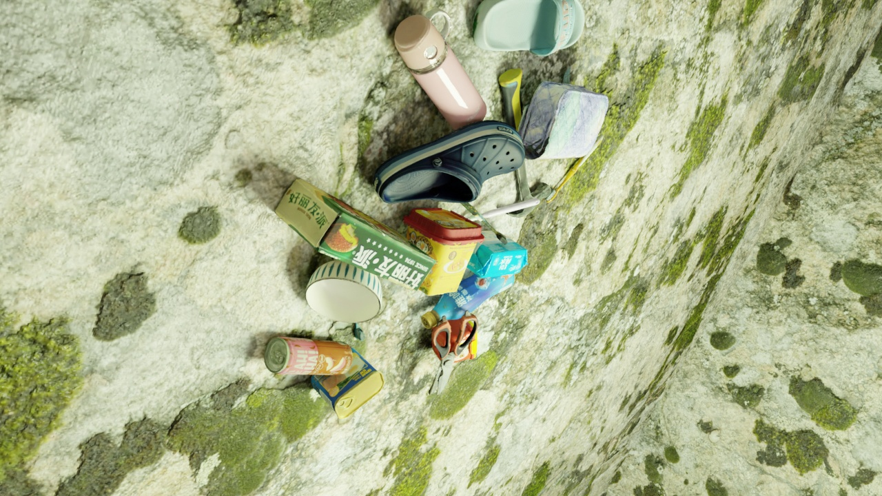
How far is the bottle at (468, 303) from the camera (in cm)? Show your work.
Edge pixels: (428, 328), (510, 274)
Real span across the line of sight ≈ 19.4 cm
Span in pixels = √((510 − 428)² + (328 − 274)²) = 98 px
Focal length ≈ 630 px
Distance from the camera = focal length × real span ÷ span in pixels = 630 × 19.4 ÷ 98 = 124.7 cm
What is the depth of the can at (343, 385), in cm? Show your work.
Edge pixels: (325, 399), (370, 364)
Real span across the line of sight ≈ 9.9 cm
Span in pixels = √((370 − 325)² + (399 − 364)²) = 57 px
Distance from the camera = focal length × real span ÷ span in pixels = 630 × 9.9 ÷ 57 = 109.4 cm
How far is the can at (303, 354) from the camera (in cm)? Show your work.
Edge pixels: (264, 355), (353, 359)
Real span across the line of sight ≈ 14.4 cm
Span in pixels = √((353 − 264)² + (359 − 355)²) = 89 px
Distance from the camera = focal length × real span ÷ span in pixels = 630 × 14.4 ÷ 89 = 101.9 cm
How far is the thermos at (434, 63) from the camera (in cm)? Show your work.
Edge pixels: (414, 15), (462, 127)
Real span across the line of sight ≈ 17.7 cm
Span in pixels = √((462 − 414)² + (127 − 15)²) = 122 px
Distance from the camera = focal length × real span ÷ span in pixels = 630 × 17.7 ÷ 122 = 91.4 cm
